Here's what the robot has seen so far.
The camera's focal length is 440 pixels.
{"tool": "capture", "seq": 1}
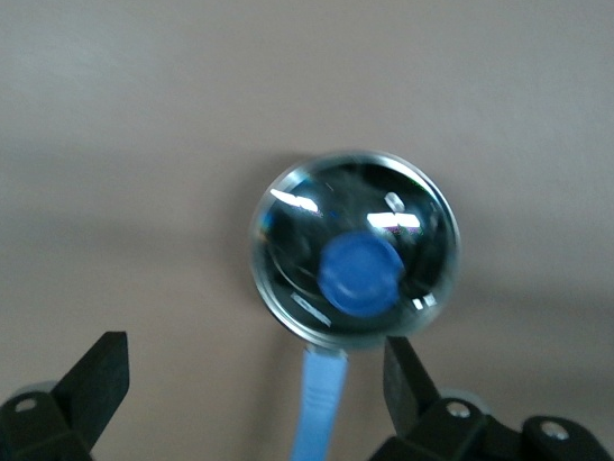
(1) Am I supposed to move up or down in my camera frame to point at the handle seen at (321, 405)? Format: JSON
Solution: {"estimate": "down"}
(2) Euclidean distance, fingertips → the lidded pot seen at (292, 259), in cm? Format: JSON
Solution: {"estimate_cm": 21.6}
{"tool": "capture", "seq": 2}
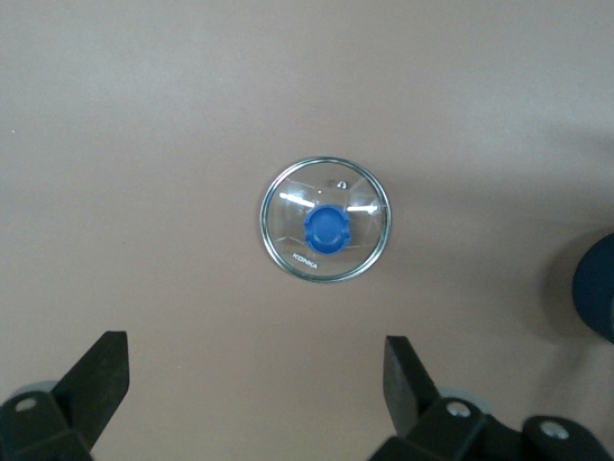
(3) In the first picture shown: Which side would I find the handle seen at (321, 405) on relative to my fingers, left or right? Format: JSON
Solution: {"estimate": "right"}
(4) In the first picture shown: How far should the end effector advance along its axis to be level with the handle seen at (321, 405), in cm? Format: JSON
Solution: {"estimate_cm": 20.5}
